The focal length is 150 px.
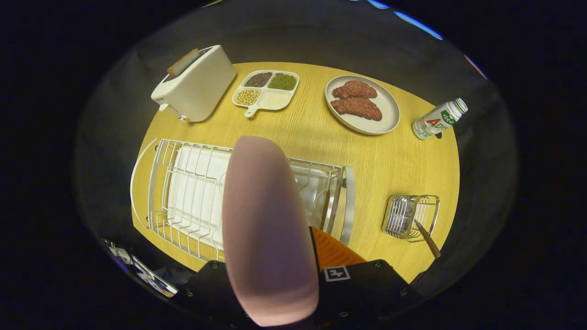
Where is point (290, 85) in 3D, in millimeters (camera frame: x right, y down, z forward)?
(-18, -250, 326)

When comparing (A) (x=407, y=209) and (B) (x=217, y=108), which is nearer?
(A) (x=407, y=209)

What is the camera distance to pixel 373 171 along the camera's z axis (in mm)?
298

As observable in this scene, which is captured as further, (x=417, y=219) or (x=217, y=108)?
(x=217, y=108)

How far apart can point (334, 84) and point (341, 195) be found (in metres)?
0.315

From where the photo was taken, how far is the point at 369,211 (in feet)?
0.920

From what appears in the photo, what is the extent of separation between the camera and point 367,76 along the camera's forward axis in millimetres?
372

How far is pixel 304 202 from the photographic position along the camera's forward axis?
0.276 m

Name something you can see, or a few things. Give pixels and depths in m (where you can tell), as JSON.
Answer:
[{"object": "dish rack", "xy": [183, 192], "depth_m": 0.281}, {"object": "spoon", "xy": [427, 238]}, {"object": "wire basket", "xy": [410, 215]}, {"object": "pink plate", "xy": [266, 229]}]

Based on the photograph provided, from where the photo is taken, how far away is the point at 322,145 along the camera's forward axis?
30.9 centimetres

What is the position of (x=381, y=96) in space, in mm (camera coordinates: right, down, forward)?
(232, -236, 322)

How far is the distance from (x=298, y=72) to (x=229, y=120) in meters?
0.257

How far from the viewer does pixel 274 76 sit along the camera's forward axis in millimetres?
334

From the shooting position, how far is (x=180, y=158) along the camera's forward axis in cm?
29.3

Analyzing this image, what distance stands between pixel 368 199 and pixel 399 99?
14.43 inches

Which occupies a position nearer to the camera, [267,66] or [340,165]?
[340,165]

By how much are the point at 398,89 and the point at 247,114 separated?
0.487 meters

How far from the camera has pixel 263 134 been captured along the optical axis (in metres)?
0.315
